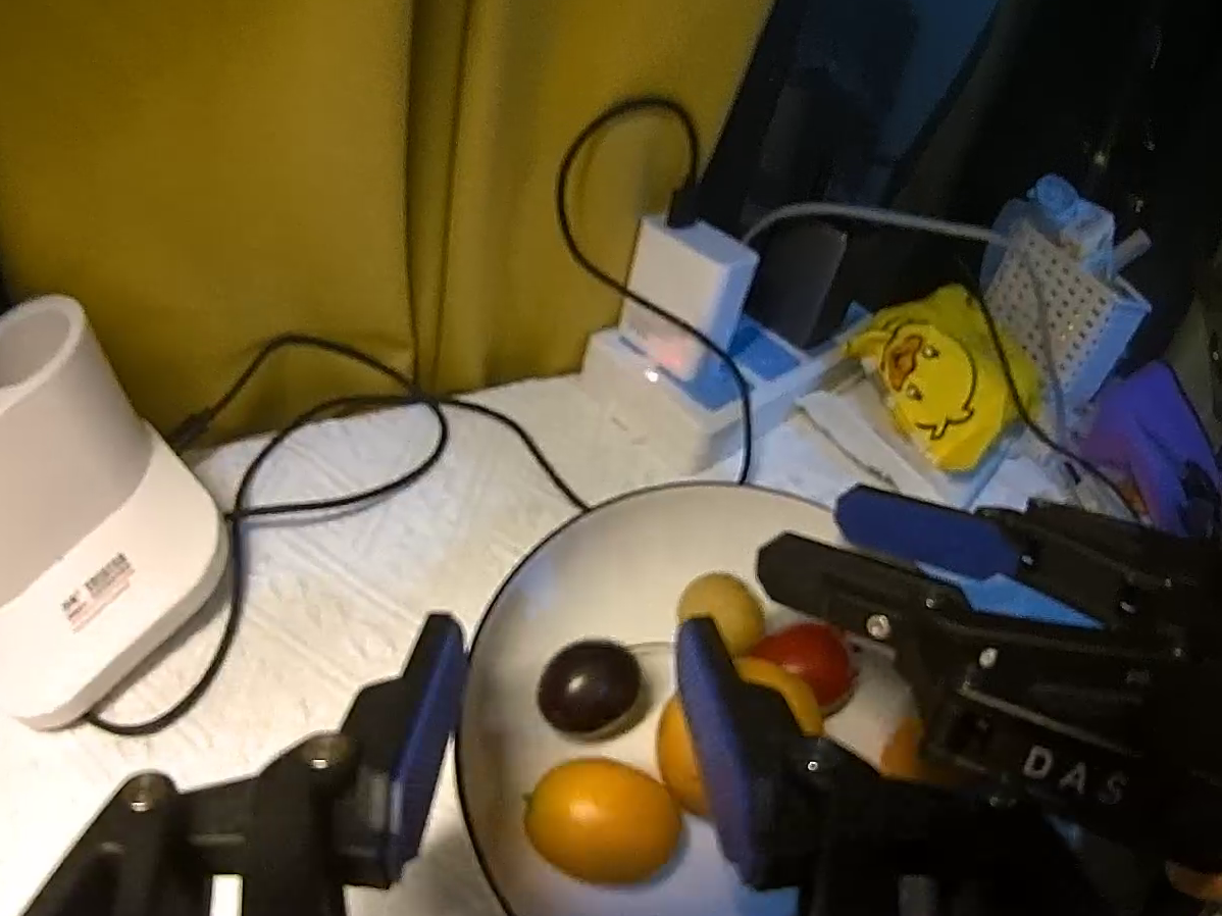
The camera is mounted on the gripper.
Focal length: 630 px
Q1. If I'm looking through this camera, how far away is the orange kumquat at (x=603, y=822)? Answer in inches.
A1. Approx. 4.9 in.

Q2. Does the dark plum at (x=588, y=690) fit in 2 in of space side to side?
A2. Yes.

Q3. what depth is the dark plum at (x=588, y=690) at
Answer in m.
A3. Approx. 0.149 m.

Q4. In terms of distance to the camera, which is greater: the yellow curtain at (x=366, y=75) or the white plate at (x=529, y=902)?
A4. The yellow curtain.

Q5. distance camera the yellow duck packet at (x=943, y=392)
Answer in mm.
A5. Approx. 249 mm.

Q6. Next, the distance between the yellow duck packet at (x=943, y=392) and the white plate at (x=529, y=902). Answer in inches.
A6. Approx. 10.3 in.

